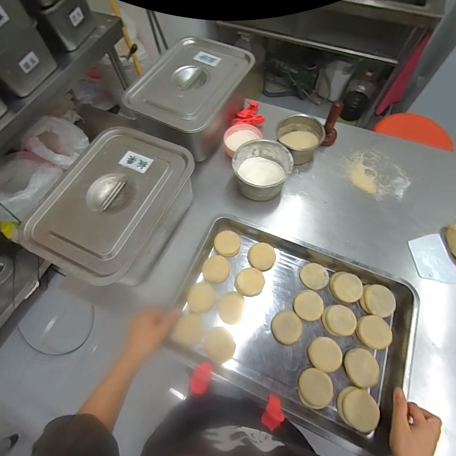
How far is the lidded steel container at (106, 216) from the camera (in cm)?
59.4
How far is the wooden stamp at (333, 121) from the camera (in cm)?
71.0
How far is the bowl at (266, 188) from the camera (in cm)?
67.1
